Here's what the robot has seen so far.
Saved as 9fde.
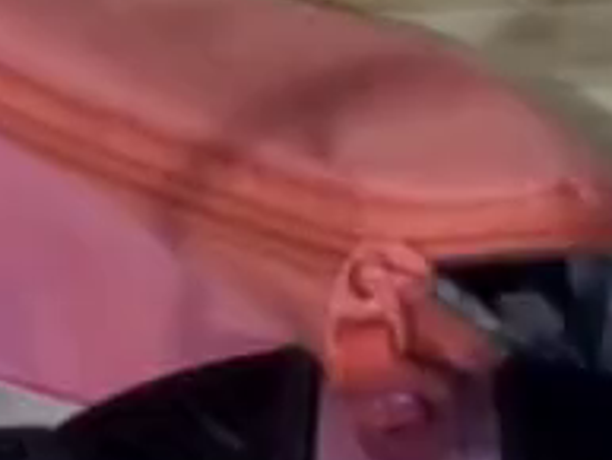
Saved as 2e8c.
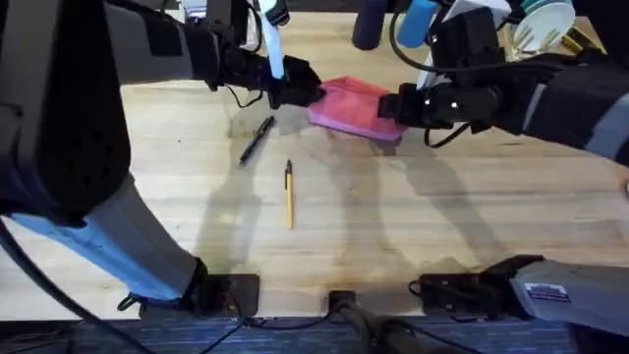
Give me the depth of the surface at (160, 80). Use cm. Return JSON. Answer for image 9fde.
{"value_cm": 20.3}
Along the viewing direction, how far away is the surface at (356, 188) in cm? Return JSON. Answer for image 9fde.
{"value_cm": 19.5}
